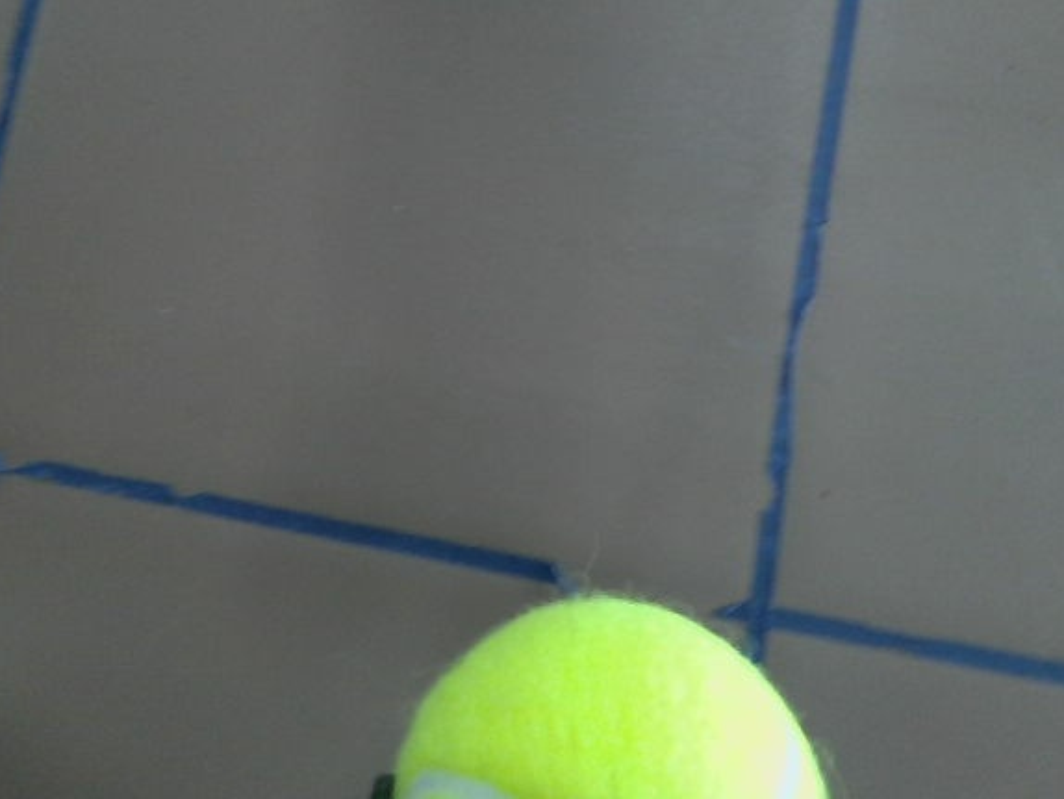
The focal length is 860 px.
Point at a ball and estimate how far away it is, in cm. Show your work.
Pixel: (599, 696)
Endpoints: (425, 697), (781, 697)
Size in pixels = 781 - 425 = 356 px
Physical size ~ 6.2 cm
Depth = focal length * physical size / size in pixels = 860 * 6.2 / 356 = 15.0 cm
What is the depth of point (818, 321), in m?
0.385
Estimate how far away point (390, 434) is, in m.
0.395
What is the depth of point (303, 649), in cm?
38.7
